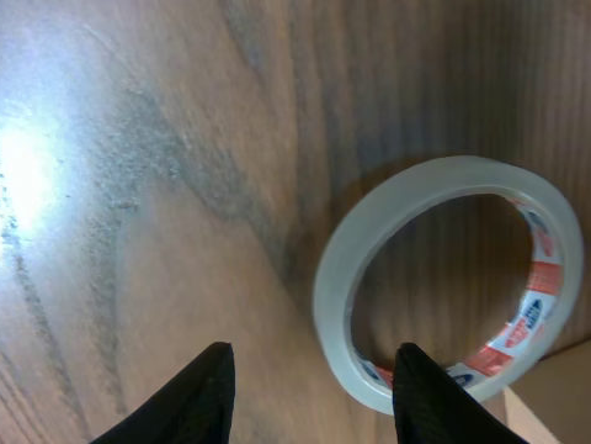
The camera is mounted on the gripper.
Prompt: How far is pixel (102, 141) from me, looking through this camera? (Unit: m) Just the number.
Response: 0.104

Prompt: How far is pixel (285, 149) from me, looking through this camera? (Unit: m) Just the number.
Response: 0.113

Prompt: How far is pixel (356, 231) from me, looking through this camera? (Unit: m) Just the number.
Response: 0.124

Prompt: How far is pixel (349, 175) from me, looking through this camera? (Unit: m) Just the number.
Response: 0.119

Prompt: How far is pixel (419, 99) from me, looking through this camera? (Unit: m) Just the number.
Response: 0.115

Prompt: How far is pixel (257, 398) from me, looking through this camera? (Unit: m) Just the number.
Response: 0.143

